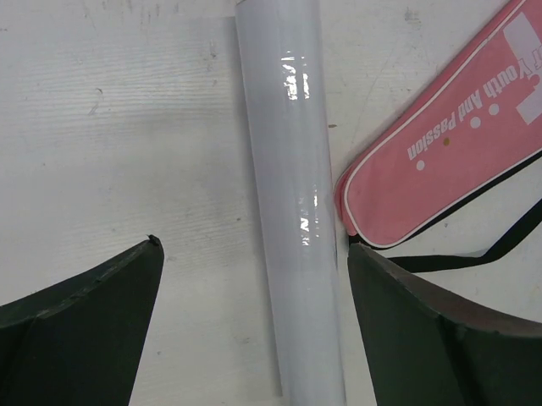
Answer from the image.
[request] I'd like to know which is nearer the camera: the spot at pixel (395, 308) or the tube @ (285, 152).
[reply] The spot at pixel (395, 308).
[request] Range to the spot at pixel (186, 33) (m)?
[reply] 0.300 meters.
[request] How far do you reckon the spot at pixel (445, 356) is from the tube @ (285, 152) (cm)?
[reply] 26.1 centimeters.
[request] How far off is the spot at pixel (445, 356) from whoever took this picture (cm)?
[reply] 7.0 centimeters.
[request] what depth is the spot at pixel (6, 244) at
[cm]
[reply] 29.5 centimeters.
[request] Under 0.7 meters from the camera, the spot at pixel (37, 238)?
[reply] Yes.
